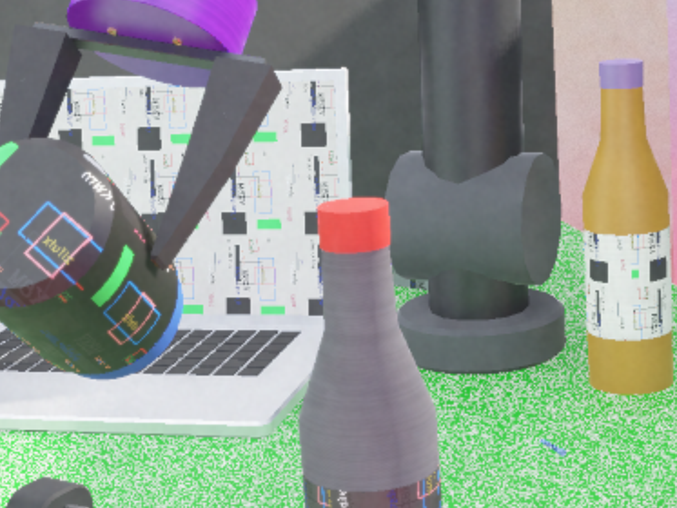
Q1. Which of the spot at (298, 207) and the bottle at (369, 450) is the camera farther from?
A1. spot at (298, 207)

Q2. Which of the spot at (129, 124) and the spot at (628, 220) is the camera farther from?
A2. spot at (129, 124)

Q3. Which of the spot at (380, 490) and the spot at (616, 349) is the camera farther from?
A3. spot at (616, 349)

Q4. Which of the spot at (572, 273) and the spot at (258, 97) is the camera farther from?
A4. spot at (572, 273)

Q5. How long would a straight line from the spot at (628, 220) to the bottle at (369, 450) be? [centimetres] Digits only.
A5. 45.7

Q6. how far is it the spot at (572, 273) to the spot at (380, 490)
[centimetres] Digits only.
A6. 79.0

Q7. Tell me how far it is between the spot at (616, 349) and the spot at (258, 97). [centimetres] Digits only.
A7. 45.3

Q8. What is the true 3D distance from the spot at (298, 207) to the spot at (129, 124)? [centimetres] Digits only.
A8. 16.1

